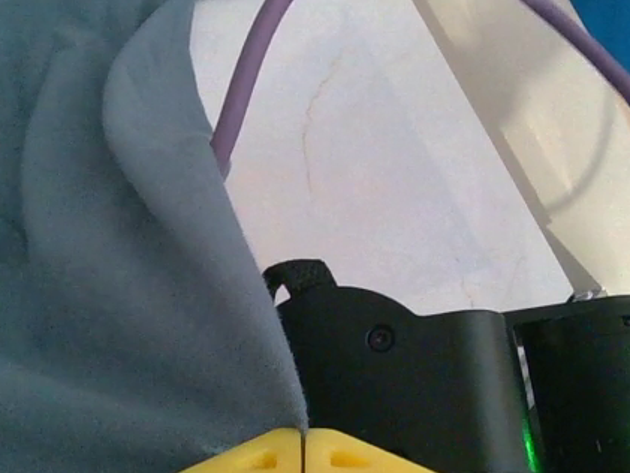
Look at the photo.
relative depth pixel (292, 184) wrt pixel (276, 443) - 36.8 cm
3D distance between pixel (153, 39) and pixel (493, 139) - 47.9 cm
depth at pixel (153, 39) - 38.9 cm
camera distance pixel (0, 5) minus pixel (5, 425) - 9.2 cm
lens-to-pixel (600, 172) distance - 69.3 cm
